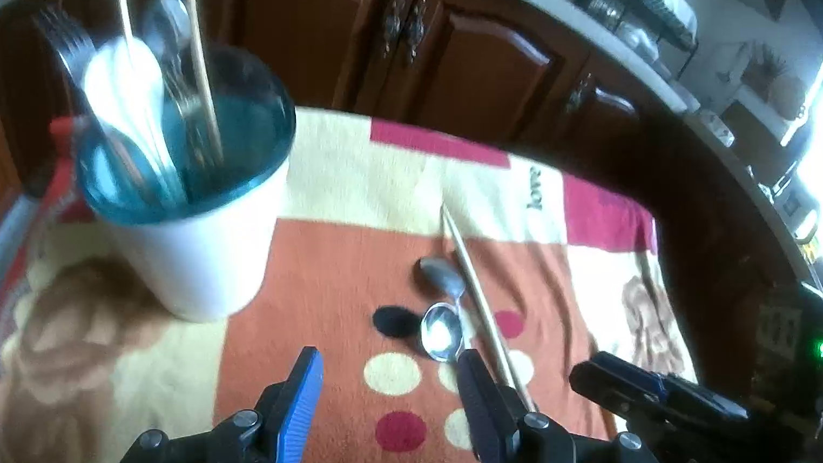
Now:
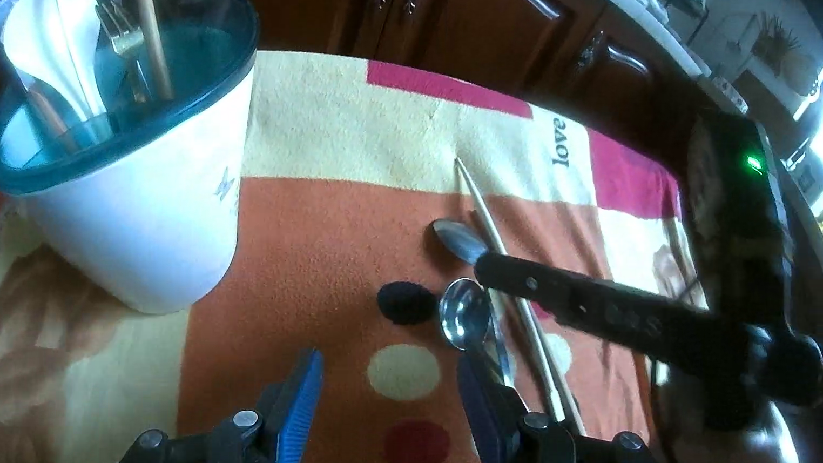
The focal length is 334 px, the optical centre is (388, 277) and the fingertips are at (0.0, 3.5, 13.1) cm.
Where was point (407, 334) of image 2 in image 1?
[396, 345]
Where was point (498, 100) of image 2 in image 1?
[480, 154]
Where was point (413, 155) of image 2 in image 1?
[406, 203]
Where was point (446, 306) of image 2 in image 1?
[426, 325]
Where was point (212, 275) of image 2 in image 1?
[246, 294]
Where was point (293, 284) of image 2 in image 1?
[309, 306]
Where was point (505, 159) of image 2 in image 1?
[483, 205]
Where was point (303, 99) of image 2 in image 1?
[318, 154]
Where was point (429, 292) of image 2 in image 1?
[413, 313]
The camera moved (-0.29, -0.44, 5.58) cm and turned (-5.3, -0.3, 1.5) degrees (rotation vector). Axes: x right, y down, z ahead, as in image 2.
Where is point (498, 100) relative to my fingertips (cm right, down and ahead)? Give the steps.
In image 1: (480, 154)
Lens distortion: too large to triangulate
Depth ≈ 25.9 cm
Right of the camera ≈ 9.9 cm
Down from the camera ≈ -16.0 cm
From the fingertips = (right, down, depth) - fingertips = (9.9, -16.0, 25.9) - (0.0, 3.5, 13.1) = (9.9, -19.5, 12.8) cm
Between the fingers? no
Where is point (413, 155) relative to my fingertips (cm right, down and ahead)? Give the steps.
In image 1: (406, 203)
Lens distortion: too large to triangulate
Depth ≈ 23.7 cm
Right of the camera ≈ 1.9 cm
Down from the camera ≈ -9.1 cm
From the fingertips = (right, down, depth) - fingertips = (1.9, -9.1, 23.7) - (0.0, 3.5, 13.1) = (1.9, -12.6, 10.6) cm
Between the fingers? no
